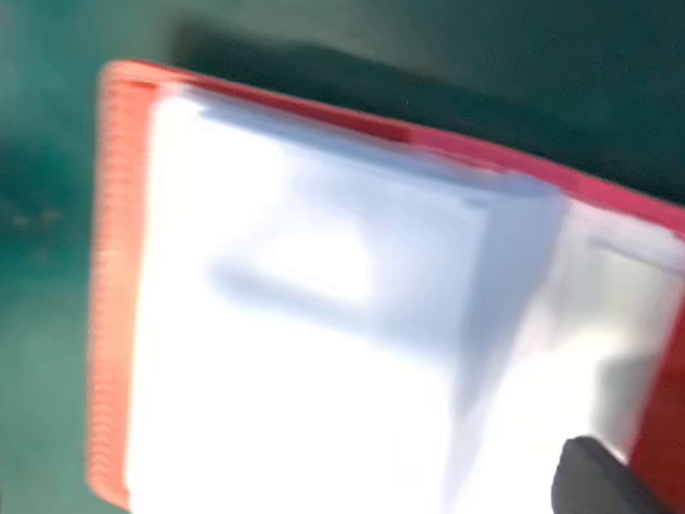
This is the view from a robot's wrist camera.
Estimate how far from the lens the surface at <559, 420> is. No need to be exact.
118 mm
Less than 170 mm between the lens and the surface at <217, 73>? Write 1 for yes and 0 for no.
1
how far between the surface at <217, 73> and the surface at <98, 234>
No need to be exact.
53 mm
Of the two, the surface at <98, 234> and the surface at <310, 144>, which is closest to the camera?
the surface at <310, 144>
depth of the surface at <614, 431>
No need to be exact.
115 mm
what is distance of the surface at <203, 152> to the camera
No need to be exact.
111 mm
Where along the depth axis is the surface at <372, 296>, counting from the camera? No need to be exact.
108 mm
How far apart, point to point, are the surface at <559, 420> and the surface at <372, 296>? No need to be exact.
38 mm
